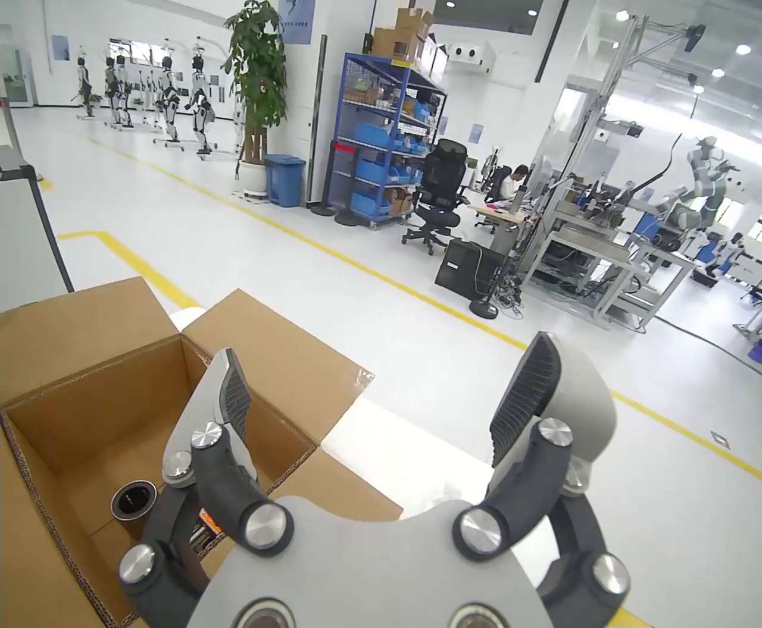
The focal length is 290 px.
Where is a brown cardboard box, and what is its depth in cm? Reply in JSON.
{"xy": [400, 44], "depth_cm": 252.6}
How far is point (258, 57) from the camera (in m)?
2.584
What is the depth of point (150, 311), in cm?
44.8
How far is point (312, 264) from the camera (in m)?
2.414
